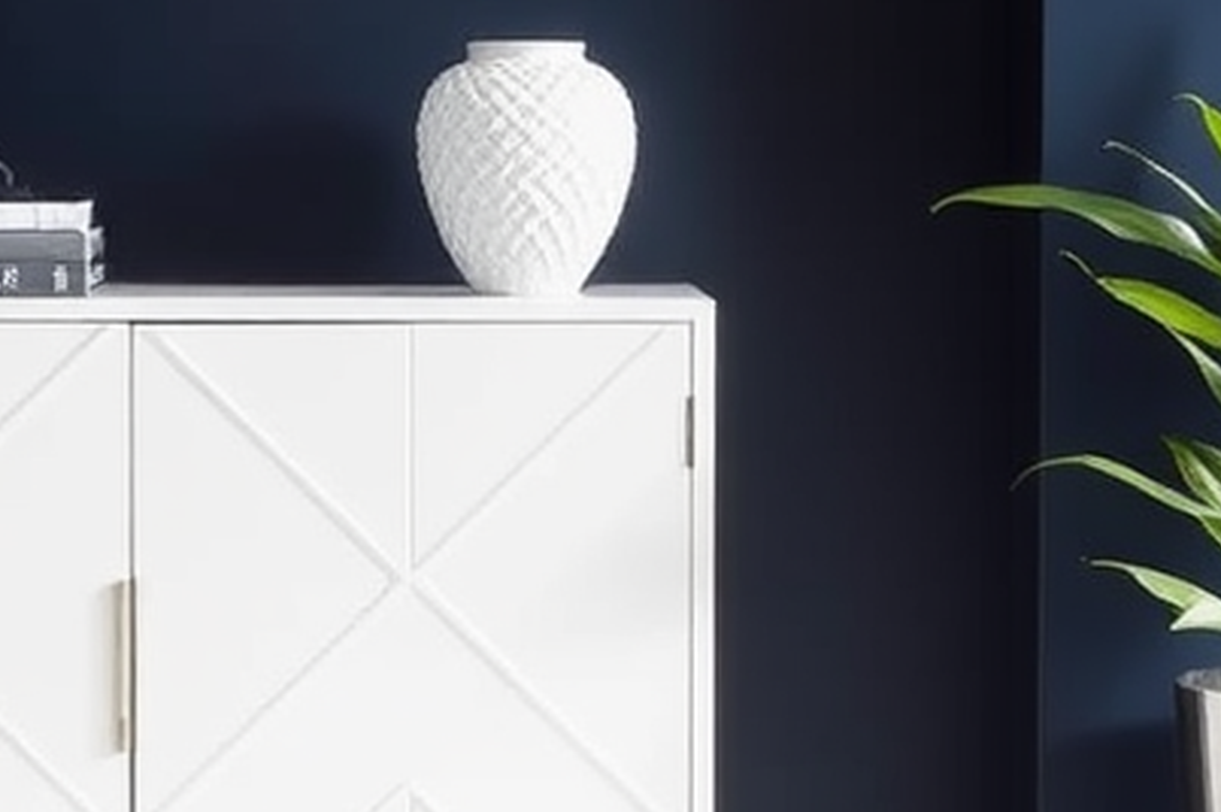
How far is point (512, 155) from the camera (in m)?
3.988
